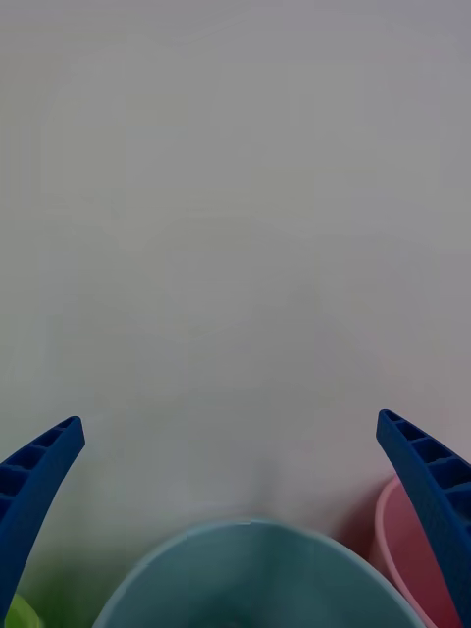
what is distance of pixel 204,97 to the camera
17.6 cm
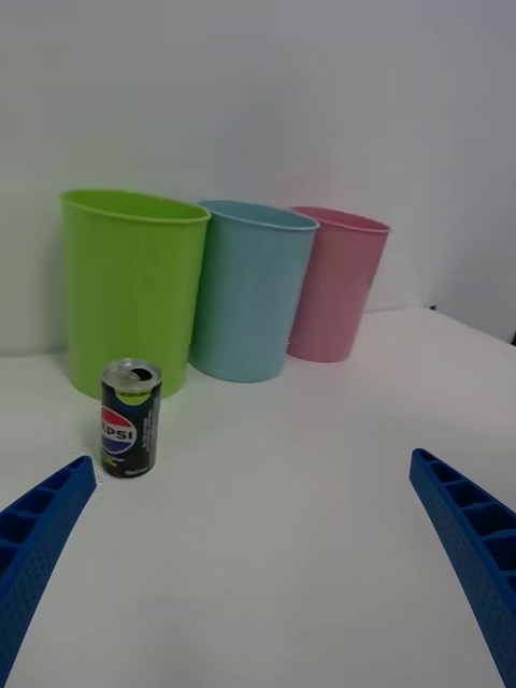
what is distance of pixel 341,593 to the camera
32.2 cm
